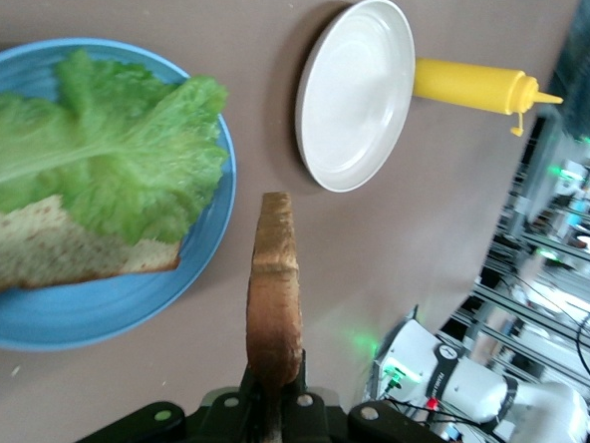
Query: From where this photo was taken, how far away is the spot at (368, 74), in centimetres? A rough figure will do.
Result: 43 centimetres
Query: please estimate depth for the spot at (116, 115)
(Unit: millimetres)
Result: 227 millimetres
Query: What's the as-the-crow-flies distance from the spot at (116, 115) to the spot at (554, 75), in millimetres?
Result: 1356 millimetres
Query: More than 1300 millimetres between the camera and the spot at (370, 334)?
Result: No
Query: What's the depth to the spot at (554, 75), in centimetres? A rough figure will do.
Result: 116 centimetres
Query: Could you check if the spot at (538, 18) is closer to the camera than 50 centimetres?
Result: No
